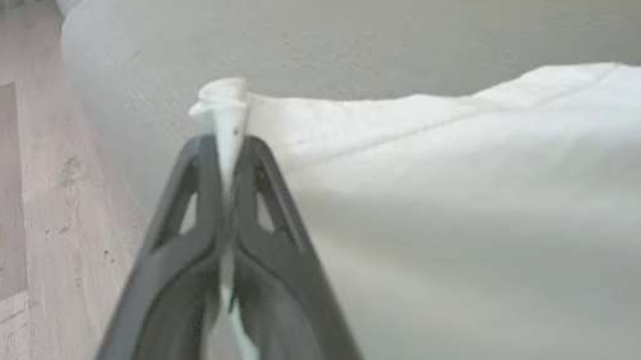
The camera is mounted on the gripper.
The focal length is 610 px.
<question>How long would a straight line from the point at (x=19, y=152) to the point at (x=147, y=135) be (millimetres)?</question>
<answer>949 millimetres</answer>
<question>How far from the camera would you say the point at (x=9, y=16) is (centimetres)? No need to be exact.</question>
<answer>282 centimetres</answer>
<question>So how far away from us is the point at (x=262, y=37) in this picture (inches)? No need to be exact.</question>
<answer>29 inches</answer>
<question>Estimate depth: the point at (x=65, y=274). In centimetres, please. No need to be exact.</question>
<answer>101 centimetres</answer>
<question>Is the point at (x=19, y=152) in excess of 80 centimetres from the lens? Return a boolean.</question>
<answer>True</answer>
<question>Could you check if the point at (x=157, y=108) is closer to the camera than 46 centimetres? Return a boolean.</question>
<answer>False</answer>
